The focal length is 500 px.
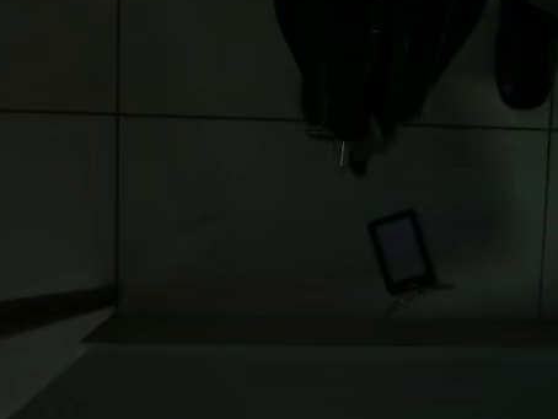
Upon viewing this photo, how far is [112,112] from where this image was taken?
68.0 cm

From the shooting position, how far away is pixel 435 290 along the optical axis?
65.0 centimetres

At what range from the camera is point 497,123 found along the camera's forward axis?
650 mm

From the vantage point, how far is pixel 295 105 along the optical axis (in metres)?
0.663

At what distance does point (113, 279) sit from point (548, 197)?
0.583 meters

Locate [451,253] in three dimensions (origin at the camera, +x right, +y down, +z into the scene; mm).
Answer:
(231, 59, 654)

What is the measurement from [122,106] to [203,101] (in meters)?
0.108

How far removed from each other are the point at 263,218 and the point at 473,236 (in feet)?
0.928

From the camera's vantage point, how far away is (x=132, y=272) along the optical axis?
0.673m

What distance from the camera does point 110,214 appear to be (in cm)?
68.0

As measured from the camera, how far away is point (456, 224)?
0.655 metres

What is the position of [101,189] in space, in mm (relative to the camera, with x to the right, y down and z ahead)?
(-234, -27, 683)

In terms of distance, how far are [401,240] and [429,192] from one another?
7.6 cm

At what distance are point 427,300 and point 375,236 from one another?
0.107 metres

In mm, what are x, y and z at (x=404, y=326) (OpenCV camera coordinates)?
(166, 153, 653)

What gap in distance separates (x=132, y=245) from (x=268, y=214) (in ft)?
0.598

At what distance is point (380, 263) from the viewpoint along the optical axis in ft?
2.171

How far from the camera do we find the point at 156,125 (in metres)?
0.680
